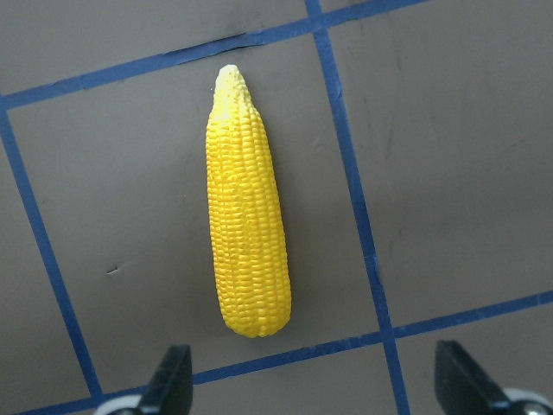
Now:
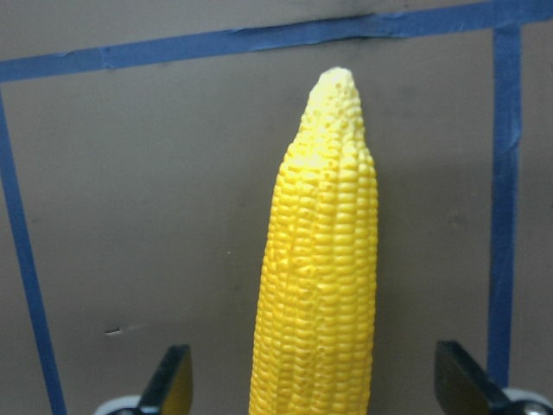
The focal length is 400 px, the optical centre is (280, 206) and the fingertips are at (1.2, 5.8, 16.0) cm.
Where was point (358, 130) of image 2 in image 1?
[246, 97]
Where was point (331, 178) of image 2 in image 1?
[235, 123]
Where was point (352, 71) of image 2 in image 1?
[239, 67]
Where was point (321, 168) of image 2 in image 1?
[229, 119]
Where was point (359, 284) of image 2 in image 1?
[264, 182]
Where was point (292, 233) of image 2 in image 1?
[220, 159]
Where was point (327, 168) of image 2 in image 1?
[232, 118]
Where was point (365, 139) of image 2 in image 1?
[252, 102]
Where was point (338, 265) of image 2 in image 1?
[249, 171]
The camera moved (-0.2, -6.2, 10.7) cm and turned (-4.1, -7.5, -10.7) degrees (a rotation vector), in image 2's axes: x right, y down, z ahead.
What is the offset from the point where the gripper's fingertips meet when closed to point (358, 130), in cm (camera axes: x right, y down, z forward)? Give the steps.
In image 1: (246, 97)
Lens distortion: small
Without the rotation = (246, 97) rotated by (4.1, 7.5, 10.7) degrees = (322, 66)
Parallax in y = 66 - 130 = -64 px
Pixels from centre = 66 - 206 = -140 px
Depth = (focal length × move down - pixels from centre × move ahead) / parallax = (400 × (-6.2) - (-140) × 10.7) / (-64) = (-2480 - (-1498)) / (-64) = -982 / (-64) = 15.3 cm
Right of the camera = (x - centre x) × depth / focal length = (358 - 280) × 15.3 / 400 = 3.0 cm
Down from the camera = (y - centre y) × depth / focal length = (130 - 206) × 15.3 / 400 = -2.9 cm
From the fingertips = (right, down, depth) - fingertips = (3.0, -2.9, 15.3) - (1.2, 5.8, 16.0) = (1.8, -8.7, -0.7) cm
Between the fingers? no
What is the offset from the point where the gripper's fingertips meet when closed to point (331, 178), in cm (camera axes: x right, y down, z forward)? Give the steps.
In image 1: (235, 123)
Lens distortion: small
Without the rotation = (235, 123) rotated by (4.1, 7.5, 10.7) degrees = (306, 91)
Parallax in y = 91 - 178 = -87 px
Pixels from centre = 91 - 206 = -115 px
Depth = (focal length × move down - pixels from centre × move ahead) / parallax = (400 × (-6.2) - (-115) × 10.7) / (-87) = (-2480 - (-1230.5)) / (-87) = -1249.5 / (-87) = 14.4 cm
Right of the camera = (x - centre x) × depth / focal length = (331 - 280) × 14.4 / 400 = 1.8 cm
Down from the camera = (y - centre y) × depth / focal length = (178 - 206) × 14.4 / 400 = -1.0 cm
From the fingertips = (right, down, depth) - fingertips = (1.8, -1.0, 14.4) - (1.2, 5.8, 16.0) = (0.6, -6.8, -1.6) cm
Between the fingers? no
